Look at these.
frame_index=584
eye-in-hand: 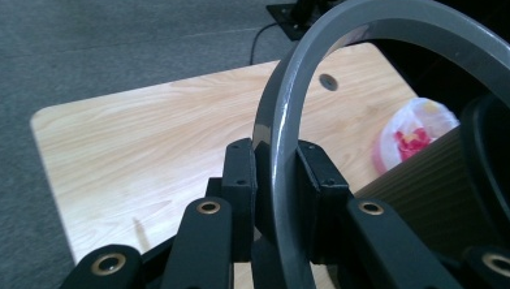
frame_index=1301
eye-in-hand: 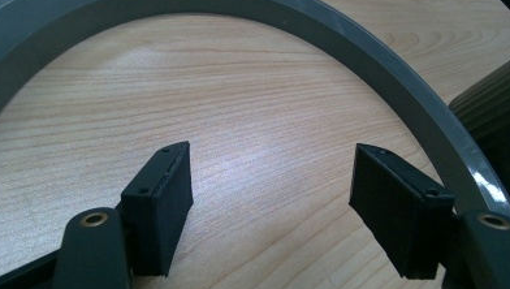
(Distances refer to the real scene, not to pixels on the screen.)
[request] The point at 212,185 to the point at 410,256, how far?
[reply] About 0.071 metres.
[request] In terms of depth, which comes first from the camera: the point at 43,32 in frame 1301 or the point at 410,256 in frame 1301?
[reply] The closer one is the point at 410,256 in frame 1301.
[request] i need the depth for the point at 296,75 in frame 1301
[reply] Estimated at 0.167 metres.
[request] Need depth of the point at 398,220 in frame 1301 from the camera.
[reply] About 0.072 metres from the camera.
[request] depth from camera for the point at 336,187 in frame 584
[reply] About 0.074 metres.
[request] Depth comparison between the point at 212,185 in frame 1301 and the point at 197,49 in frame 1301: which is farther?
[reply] The more distant is the point at 197,49 in frame 1301.
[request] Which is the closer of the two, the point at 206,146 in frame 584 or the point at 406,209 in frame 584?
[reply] The point at 406,209 in frame 584 is closest.
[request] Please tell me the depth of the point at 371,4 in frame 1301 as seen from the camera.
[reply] It's 0.262 metres away.
